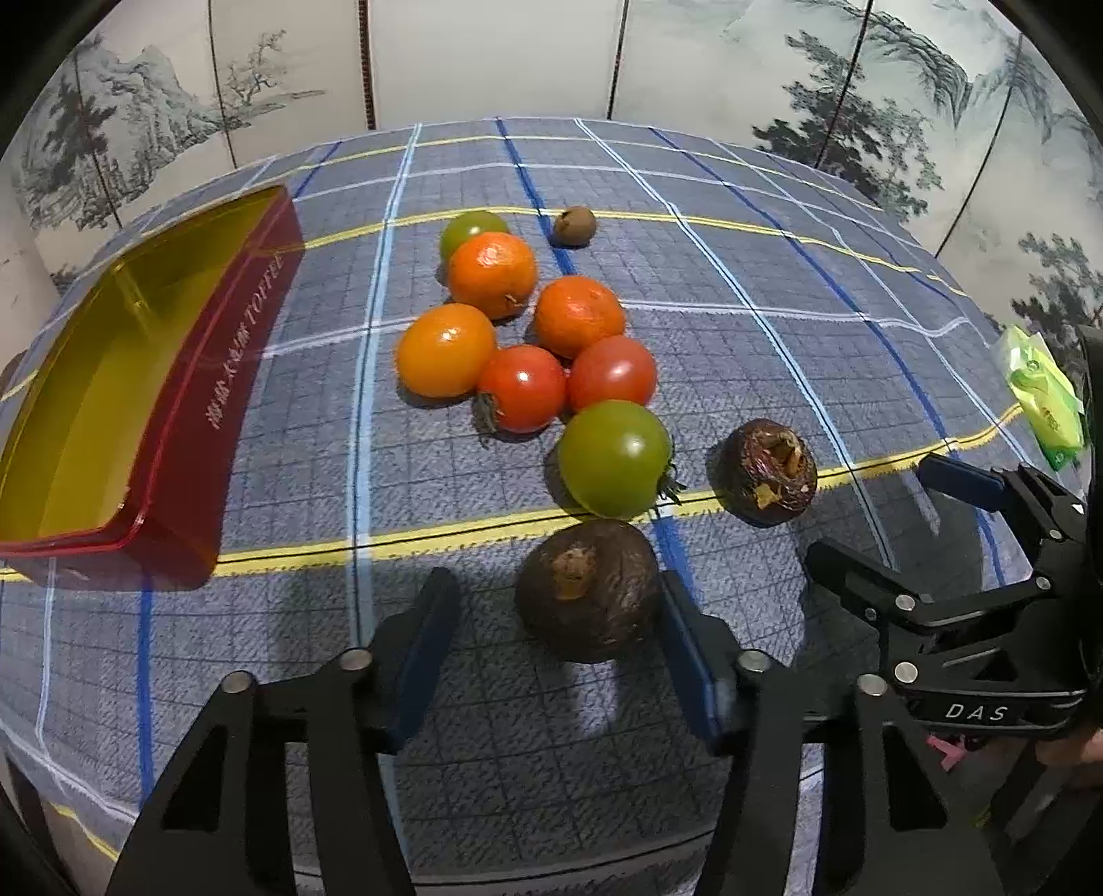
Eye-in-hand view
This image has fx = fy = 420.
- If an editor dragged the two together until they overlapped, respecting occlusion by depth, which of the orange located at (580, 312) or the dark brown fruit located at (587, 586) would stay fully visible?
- The dark brown fruit
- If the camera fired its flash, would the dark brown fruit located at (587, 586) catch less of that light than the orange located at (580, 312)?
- No
